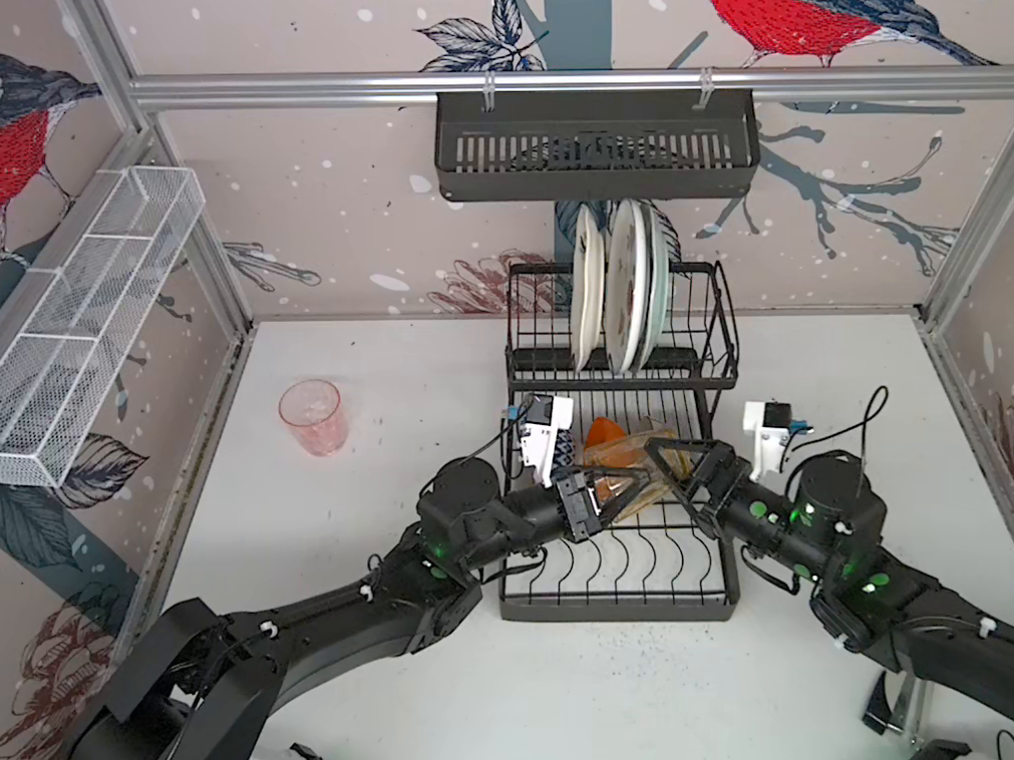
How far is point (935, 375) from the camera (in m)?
1.157
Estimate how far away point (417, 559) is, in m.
0.671
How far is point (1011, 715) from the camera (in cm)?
52.2
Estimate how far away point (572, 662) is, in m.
0.870
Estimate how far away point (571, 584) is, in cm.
92.6
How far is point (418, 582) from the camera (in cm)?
63.6
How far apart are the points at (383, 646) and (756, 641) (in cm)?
50.6
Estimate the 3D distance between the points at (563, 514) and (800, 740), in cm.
40.3
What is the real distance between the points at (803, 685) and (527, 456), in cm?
45.1
